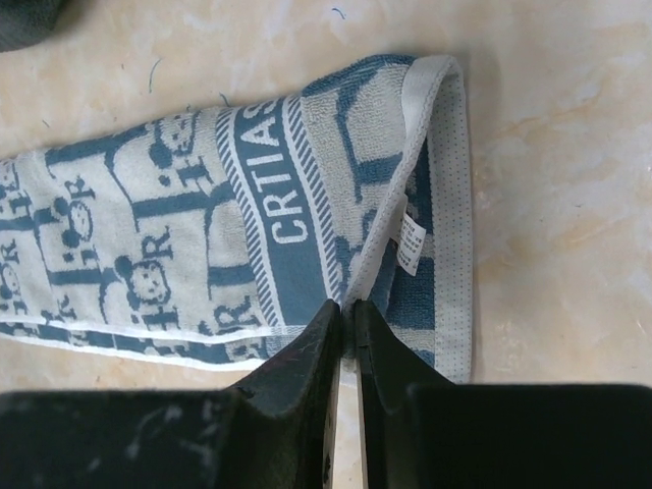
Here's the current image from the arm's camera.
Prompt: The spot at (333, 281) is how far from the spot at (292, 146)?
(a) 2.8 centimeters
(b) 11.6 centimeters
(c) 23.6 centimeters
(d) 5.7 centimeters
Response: d

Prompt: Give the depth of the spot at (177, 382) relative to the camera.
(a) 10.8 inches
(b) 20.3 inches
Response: a

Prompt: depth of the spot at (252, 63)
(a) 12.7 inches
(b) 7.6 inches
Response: b

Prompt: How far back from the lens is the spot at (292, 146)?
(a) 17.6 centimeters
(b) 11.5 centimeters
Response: a

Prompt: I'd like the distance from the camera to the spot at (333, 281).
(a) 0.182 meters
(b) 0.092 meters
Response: a

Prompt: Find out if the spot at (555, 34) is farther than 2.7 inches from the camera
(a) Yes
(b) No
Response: a

